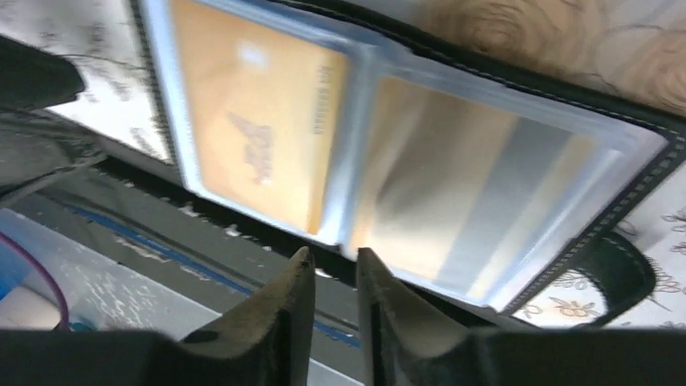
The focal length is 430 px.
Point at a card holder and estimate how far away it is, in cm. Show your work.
Position in the image: (478, 168)
Edge pixels: (154, 65), (615, 224)
Span in the image = sqrt((615 - 154)^2 + (224 - 65)^2) = 488 px
True span: about 14.8 cm
Distance = focal length * true span / span in the image = 430 * 14.8 / 488 = 13.0 cm
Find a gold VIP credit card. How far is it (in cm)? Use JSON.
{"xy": [264, 78], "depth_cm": 12.5}
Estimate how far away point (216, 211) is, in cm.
22.0
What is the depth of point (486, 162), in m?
0.118
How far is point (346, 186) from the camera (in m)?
0.147
